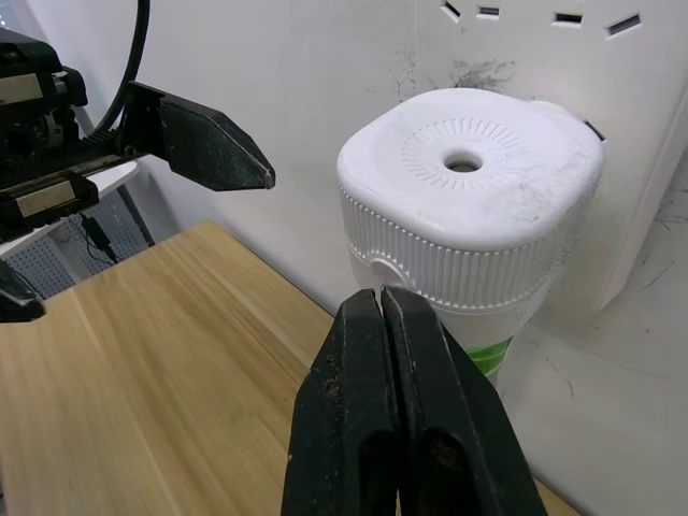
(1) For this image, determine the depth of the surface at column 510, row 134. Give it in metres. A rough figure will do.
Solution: Its depth is about 0.10 m.
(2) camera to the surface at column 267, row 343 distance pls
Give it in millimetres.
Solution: It's roughly 430 mm from the lens.
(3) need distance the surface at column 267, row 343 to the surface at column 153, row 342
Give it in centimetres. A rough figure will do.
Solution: About 13 cm.
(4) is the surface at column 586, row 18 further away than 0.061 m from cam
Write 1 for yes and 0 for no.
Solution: 1
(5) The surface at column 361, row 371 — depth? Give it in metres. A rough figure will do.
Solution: 0.06 m, roughly.
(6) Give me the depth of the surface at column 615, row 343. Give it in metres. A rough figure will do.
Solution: The depth is 0.17 m.
